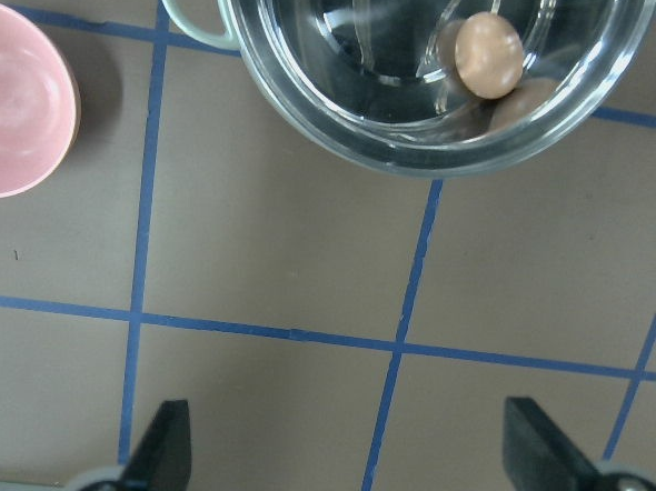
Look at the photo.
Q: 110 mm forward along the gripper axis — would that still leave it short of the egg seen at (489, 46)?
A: Yes.
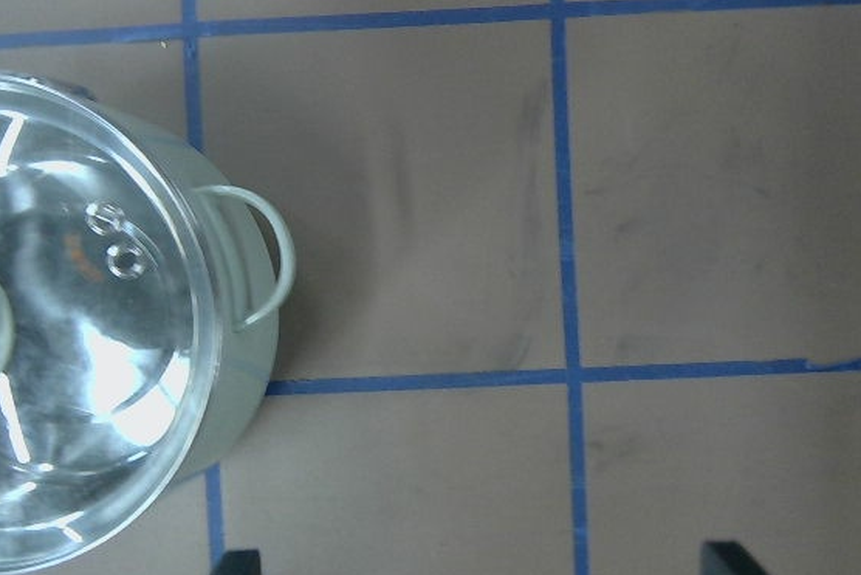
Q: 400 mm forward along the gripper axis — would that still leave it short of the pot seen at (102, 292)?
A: No.
